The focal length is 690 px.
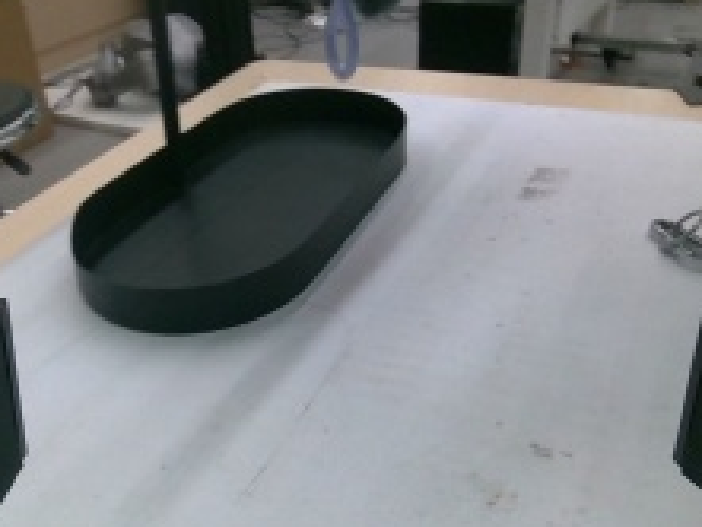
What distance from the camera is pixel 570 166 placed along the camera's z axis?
50.6cm

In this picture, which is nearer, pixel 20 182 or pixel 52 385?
pixel 52 385

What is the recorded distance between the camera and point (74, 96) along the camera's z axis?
263.3cm

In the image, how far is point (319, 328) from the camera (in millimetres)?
360

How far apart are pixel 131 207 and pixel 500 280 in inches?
9.75

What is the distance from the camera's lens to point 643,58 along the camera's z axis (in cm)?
264.4

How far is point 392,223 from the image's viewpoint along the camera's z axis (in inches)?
17.66

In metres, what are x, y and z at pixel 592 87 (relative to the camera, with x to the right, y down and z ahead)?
(0.221, -0.163, 0.671)

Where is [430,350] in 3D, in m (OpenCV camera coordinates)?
(0.038, 0.043, 0.343)

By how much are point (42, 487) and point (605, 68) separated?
104.05 inches

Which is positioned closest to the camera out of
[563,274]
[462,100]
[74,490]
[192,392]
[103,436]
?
[74,490]

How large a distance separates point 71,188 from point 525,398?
0.415 meters

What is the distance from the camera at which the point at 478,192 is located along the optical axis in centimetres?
47.9

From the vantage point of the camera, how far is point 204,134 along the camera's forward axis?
0.533 m

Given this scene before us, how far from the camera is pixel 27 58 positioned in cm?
213.4

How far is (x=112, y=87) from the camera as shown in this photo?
8.221ft

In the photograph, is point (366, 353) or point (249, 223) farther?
point (249, 223)

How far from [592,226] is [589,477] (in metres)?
0.197

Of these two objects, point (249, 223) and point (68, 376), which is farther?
point (249, 223)

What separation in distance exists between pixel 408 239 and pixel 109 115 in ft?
7.084

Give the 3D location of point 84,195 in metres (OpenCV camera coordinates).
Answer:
(-0.219, -0.056, 0.548)

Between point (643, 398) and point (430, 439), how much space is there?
3.81 inches

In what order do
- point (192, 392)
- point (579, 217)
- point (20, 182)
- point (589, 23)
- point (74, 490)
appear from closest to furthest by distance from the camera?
point (74, 490), point (192, 392), point (579, 217), point (20, 182), point (589, 23)
